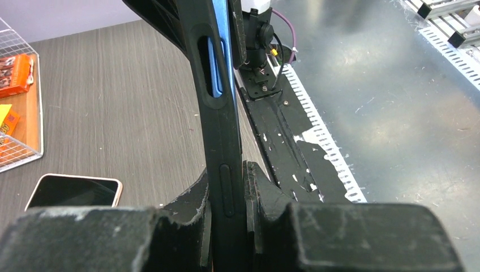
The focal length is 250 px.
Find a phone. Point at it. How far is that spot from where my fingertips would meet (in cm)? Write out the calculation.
Where the fingertips would meet: pixel (234, 166), depth ≈ 14.9 cm
Phone: pixel (62, 190), depth ≈ 42.3 cm
Forward = object depth - fingertip depth = 42.3 - 14.9 = 27.4 cm
Right of the fingertips ≈ -30.7 cm
Down from the fingertips ≈ 7.5 cm
Distance = √(forward² + right² + down²) = √(27.4² + (-30.7)² + 7.5²) = 41.8 cm
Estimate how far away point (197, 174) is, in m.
0.437
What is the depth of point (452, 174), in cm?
41.6
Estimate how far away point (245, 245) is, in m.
0.085
